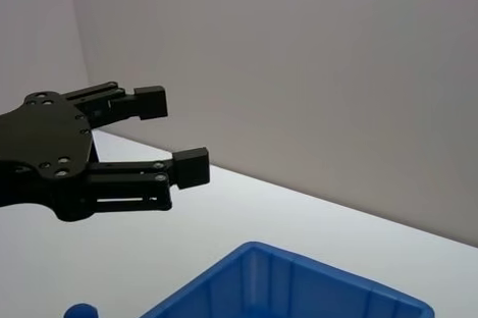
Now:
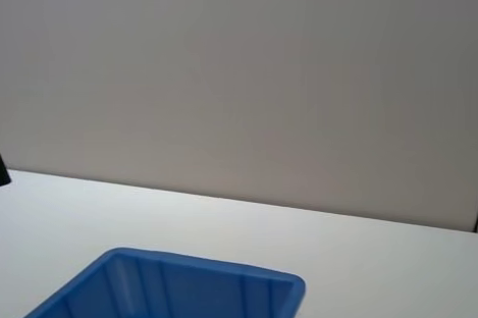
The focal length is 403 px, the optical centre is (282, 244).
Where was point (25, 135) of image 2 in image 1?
[171, 118]
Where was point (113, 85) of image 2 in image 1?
[259, 83]
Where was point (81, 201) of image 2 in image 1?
[210, 185]
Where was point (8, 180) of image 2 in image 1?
[209, 180]
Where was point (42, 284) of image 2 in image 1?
[175, 258]
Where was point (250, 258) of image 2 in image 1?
[365, 270]
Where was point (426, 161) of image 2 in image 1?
out of view
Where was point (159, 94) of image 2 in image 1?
[300, 96]
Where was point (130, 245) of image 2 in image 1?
[253, 236]
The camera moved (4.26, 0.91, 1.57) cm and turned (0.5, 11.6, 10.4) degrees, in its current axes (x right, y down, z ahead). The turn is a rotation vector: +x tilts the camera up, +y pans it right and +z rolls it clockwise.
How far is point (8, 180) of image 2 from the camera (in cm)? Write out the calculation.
Match in image 1: (209, 180)
Lens distortion: small
With the camera's turn undone = (209, 180) rotated by (-0.5, -11.6, -10.4) degrees = (110, 202)
Disparity in x = 110 - 8 = 102 px
Pixels from centre = 110 - 282 = -172 px
Depth = (focal length * move right - pixels from centre * move ahead) / disparity = (403 * 4.26 - (-172) * 1.57) / 102 = (1716.78 - (-270.04)) / 102 = 1986.82 / 102 = 19.5 cm
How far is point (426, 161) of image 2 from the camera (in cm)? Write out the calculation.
Match in image 1: out of view, so can't triangulate
Depth: about 48.7 cm
